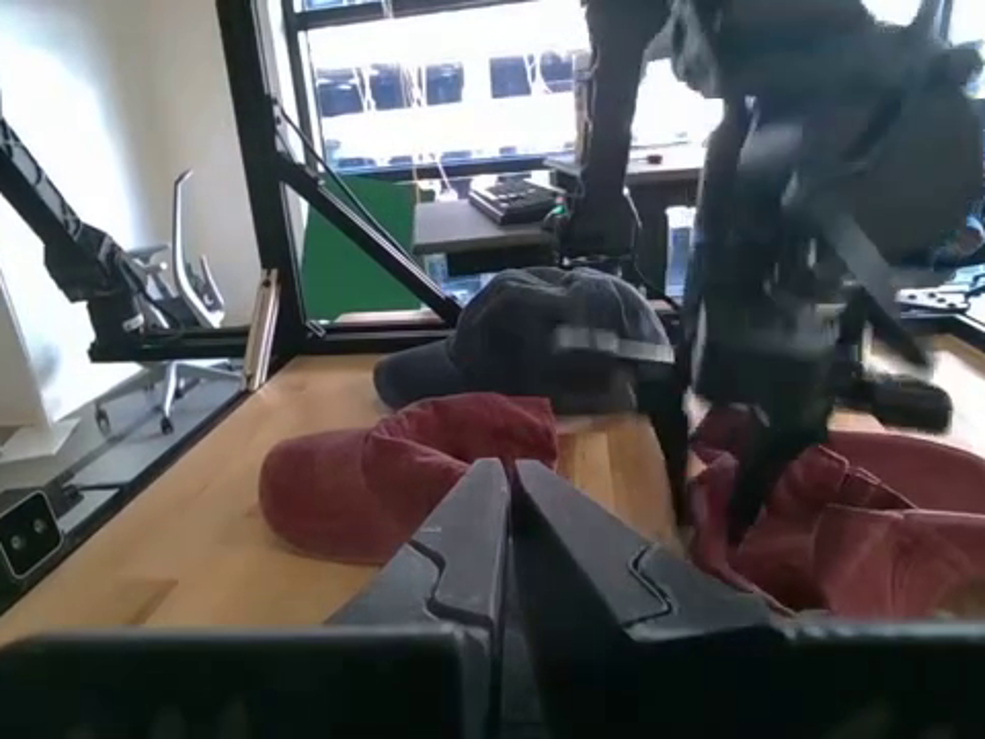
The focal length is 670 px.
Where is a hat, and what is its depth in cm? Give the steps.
Position in the image: (356, 483)
Opposite edges: (266, 521), (556, 438)
Span in the image = √((556 - 266)² + (521 - 438)²) = 302 px
Physical span ≈ 19.8 cm
Depth = focal length × physical span / span in the image = 670 × 19.8 / 302 = 43.9 cm
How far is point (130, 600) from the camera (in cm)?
38.2
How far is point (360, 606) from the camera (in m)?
0.061
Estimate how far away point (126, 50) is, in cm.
286.6
